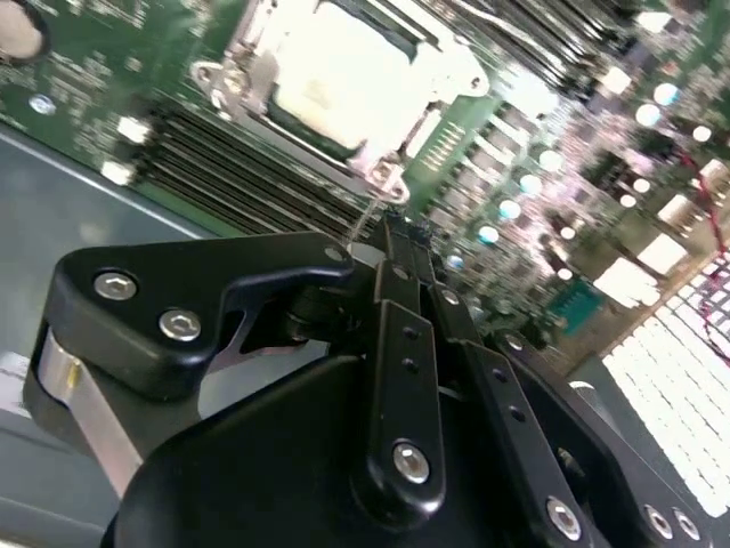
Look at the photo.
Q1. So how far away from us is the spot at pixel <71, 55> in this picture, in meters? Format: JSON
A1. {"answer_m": 0.176}

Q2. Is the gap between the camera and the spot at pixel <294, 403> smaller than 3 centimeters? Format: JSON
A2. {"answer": false}

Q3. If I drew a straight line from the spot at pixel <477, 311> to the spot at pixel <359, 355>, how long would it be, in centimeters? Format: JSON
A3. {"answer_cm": 15.0}

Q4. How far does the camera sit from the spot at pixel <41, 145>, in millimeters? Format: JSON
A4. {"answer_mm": 193}

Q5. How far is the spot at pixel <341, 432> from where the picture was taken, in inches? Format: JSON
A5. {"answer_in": 2.8}

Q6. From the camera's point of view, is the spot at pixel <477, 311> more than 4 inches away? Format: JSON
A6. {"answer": true}

